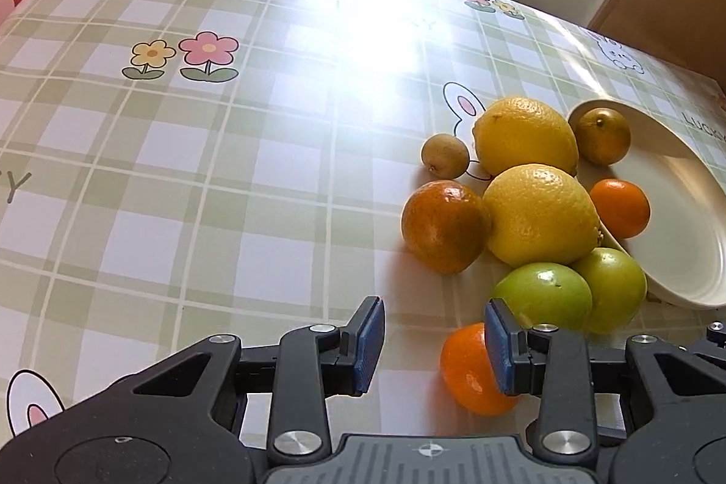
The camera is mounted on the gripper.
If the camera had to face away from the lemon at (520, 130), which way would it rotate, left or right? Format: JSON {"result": "left"}
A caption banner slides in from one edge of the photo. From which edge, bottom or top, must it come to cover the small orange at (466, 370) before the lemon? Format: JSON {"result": "bottom"}
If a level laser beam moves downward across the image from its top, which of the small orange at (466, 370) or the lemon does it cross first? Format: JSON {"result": "the lemon"}
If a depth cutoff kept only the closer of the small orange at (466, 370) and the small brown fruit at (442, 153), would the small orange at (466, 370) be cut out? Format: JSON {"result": "no"}
